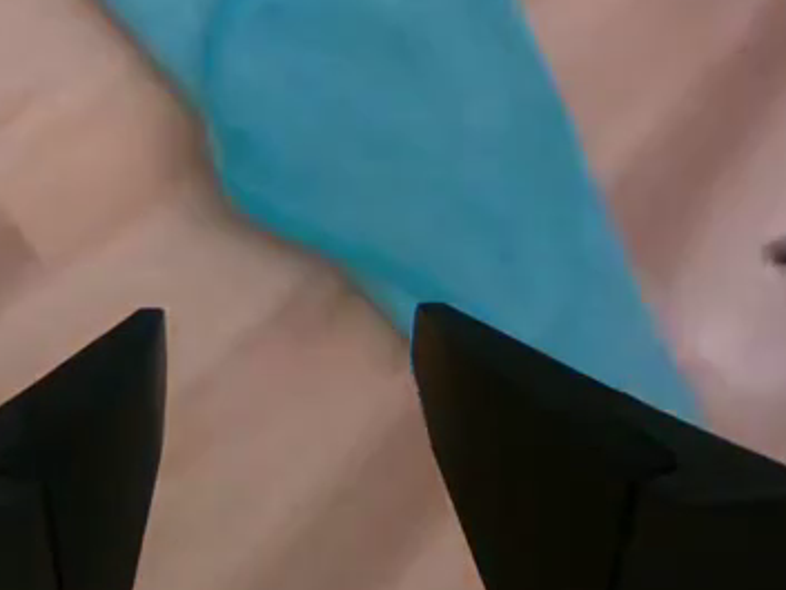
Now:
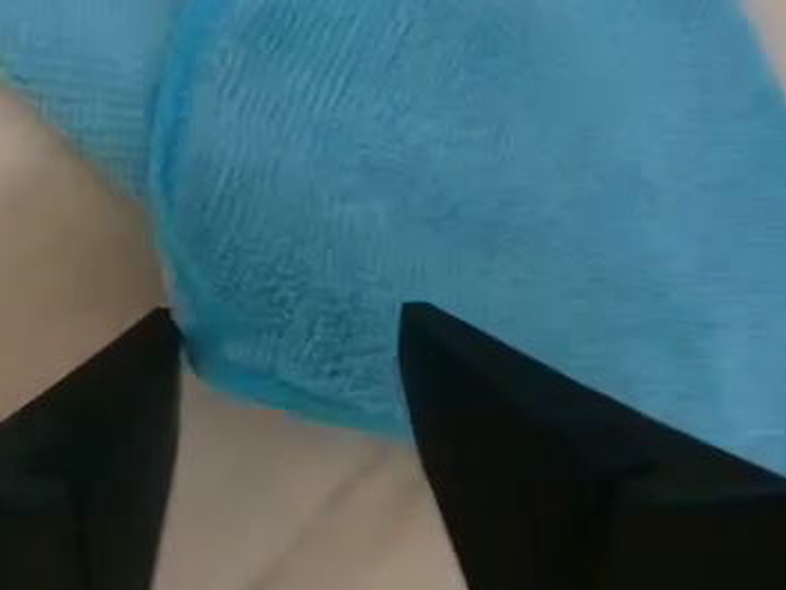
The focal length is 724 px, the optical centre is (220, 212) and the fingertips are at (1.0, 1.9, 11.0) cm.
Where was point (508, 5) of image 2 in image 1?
[409, 21]
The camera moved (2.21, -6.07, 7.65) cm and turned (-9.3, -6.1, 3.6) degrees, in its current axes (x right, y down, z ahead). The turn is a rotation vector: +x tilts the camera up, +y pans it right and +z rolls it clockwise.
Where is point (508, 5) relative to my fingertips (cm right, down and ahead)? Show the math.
In image 1: (409, 21)
Lens distortion: small
Without the rotation = (409, 21) rotated by (9.3, 6.1, -3.6) degrees = (491, -137)
Disparity in y = -137 − 5 = -142 px
Pixels from centre = -137 − 212 = -349 px
Depth = (focal length × move down − pixels from centre × move ahead) / disparity = (724 × (-6.07) − (-349) × 7.65) / (-142) = (-4394.68 − (-2669.85)) / (-142) = -1724.83 / (-142) = 12.1 cm
Right of the camera = (x − centre x) × depth / focal length = (508 − 220) × 12.1 / 724 = 4.8 cm
Down from the camera = (y − centre y) × depth / focal length = (5 − 212) × 12.1 / 724 = -3.5 cm
Offset = (right, down, depth) − fingertips = (4.8, -3.5, 12.1) − (1.0, 1.9, 11.0) = (3.8, -5.4, 1.1) cm
Between the fingers? no
